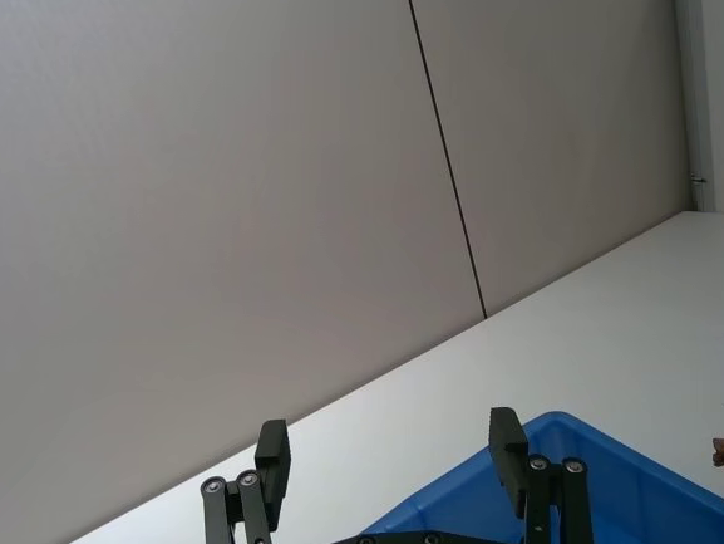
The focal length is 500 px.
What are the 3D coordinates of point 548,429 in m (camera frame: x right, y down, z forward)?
(0.127, 0.107, 0.337)

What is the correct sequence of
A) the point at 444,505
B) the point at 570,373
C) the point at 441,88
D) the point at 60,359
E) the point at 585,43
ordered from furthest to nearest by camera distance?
1. the point at 585,43
2. the point at 441,88
3. the point at 570,373
4. the point at 60,359
5. the point at 444,505

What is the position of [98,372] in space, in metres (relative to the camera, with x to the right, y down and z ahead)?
(-0.239, 0.091, 0.446)

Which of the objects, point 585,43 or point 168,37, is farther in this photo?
point 585,43

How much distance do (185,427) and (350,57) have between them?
1.362 ft

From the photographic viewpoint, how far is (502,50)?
1.956 feet

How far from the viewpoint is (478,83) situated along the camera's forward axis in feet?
1.936

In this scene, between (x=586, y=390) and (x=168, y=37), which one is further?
(x=586, y=390)

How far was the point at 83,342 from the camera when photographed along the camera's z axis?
437 mm

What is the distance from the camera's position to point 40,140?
0.403 m

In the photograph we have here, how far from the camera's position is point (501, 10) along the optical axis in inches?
23.01

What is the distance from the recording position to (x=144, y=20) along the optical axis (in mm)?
425

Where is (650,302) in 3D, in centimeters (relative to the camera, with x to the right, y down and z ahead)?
(33.9, 3.5, 57.8)

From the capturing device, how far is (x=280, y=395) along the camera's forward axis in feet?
1.753

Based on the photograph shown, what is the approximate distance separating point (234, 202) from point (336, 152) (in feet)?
0.402

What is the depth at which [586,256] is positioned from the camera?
2.375 ft

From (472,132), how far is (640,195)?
0.332 metres

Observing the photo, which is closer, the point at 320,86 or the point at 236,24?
the point at 236,24

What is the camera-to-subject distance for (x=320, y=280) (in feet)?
1.763

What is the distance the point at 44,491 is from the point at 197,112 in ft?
1.209

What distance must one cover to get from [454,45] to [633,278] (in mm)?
373

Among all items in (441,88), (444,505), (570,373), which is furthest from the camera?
(441,88)

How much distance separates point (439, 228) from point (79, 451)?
44.0 cm
